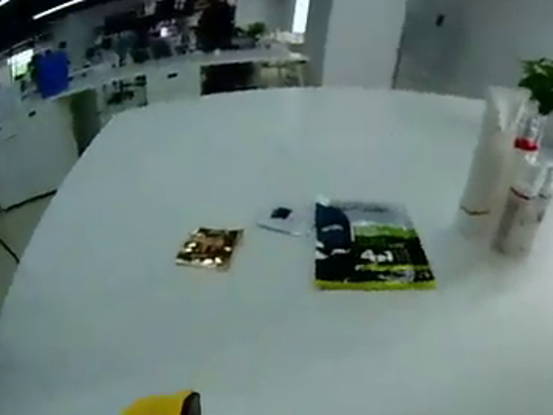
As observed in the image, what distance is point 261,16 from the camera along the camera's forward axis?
204.81 inches

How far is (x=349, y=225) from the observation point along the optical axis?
0.368 metres

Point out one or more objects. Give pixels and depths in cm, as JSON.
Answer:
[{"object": "bottle", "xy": [521, 189], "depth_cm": 27.6}, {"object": "green-and-black sachet", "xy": [372, 246], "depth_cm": 33.4}, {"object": "small gold sachet", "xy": [209, 246], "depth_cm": 35.0}, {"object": "tube", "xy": [487, 155], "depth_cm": 29.8}, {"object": "small pale packet", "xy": [285, 217], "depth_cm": 39.1}]

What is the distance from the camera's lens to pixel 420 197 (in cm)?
43.1

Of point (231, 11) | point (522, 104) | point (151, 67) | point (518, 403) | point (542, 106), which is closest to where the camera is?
point (518, 403)

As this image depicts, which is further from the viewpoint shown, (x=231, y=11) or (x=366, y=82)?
(x=231, y=11)

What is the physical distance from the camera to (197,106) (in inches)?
36.18

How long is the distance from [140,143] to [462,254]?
0.650m

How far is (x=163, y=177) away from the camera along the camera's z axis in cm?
51.1

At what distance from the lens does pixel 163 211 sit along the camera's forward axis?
420 mm

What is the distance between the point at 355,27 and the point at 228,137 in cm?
237.0

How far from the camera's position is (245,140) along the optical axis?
635 mm

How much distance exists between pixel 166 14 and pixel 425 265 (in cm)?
505.4

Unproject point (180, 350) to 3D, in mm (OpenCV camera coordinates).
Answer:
(-84, 108, 239)

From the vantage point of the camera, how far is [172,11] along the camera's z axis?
3.999 metres

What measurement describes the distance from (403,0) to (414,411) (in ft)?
10.151

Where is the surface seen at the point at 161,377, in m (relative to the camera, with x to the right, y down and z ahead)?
(-0.097, 0.121, 0.218)

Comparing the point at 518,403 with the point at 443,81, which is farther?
the point at 443,81
